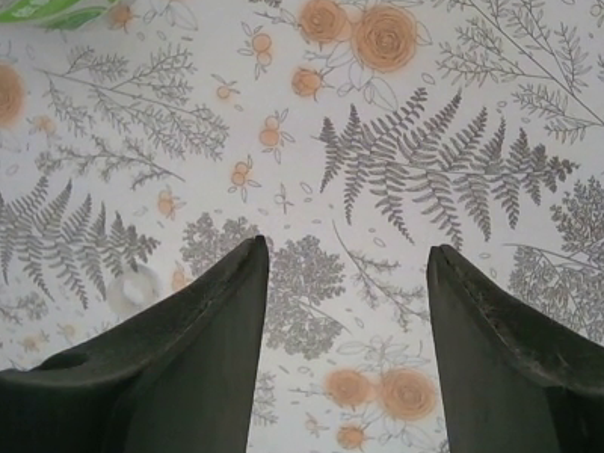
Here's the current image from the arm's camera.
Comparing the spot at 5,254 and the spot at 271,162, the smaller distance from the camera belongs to the spot at 271,162.
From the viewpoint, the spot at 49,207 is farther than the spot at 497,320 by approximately 14.7 in.
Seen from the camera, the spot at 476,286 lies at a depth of 4.3 in.
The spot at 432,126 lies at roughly 14.0 in from the camera.
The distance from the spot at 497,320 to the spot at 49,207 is 17.1 in.
